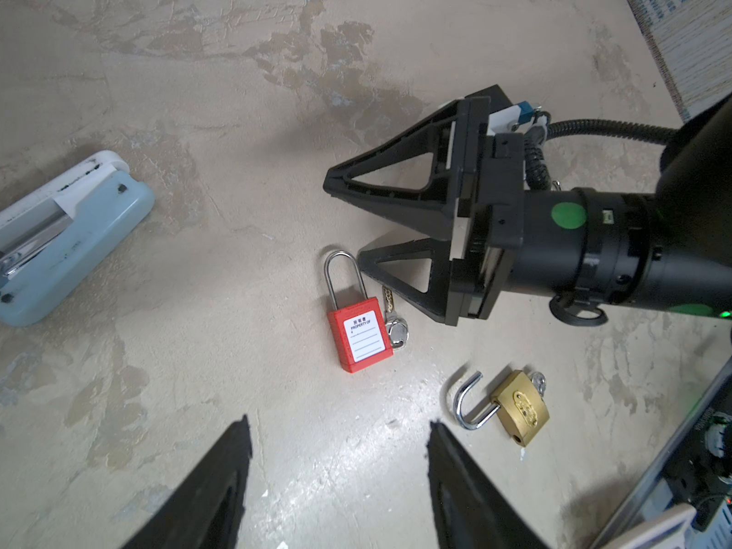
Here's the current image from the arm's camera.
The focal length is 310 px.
In camera coordinates, the desk located at (201,95) has a depth of 23.0 cm.
The picture puts the small key located at (396,331) at a depth of 26.9 cm.
Compared with pixel (206,121), the brass padlock located at (521,408) is farther from the lens by 6.4 cm.
In camera coordinates, the red padlock located at (359,340) has a depth of 23.6 cm.
The camera depth at pixel (284,469) is 22.2 cm.
